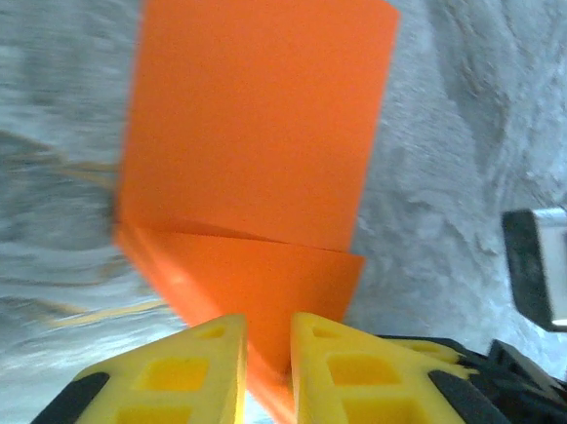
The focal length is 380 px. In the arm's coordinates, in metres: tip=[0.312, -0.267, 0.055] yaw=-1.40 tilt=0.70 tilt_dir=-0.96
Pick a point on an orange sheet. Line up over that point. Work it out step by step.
Orange sheet: at (262, 65)
Spot straight below the gripper: (194, 284)
Offset right in the picture ≈ 0.026 m
Offset up in the picture ≈ 0.070 m
Picture right, in the arm's axes = (cos(yaw), sin(yaw)) = (cos(-1.40), sin(-1.40)) = (0.170, -0.985)
Picture up, in the arm's axes = (-sin(yaw), cos(yaw)) = (0.985, 0.170)
Move = offset right × picture right + offset up × picture up = 0.026 × (0.170, -0.985) + 0.070 × (0.985, 0.170) = (0.073, -0.014) m
Goal = tip + move = (0.312, -0.267) + (0.073, -0.014) = (0.385, -0.281) m
Distance to move = √(0.073² + (-0.014)²) = 0.074 m
Already lined up (within 0.02 m)? 0.074 ≥ 0.02, so no
